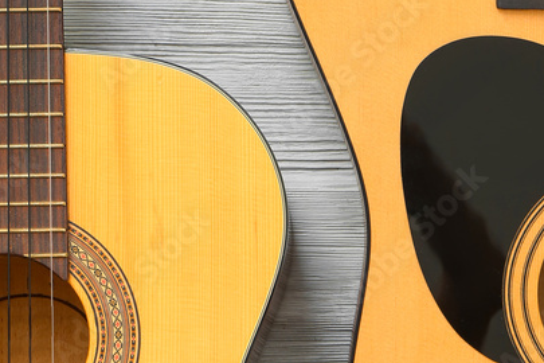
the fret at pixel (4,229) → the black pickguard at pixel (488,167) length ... 24.6 cm
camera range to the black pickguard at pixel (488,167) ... 65.2 cm
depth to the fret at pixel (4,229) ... 64.6 cm
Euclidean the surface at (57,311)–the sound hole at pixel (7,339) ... 3.0 cm
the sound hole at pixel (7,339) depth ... 68.2 cm
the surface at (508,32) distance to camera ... 65.0 cm
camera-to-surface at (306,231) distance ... 75.2 cm
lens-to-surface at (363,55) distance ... 65.4 cm
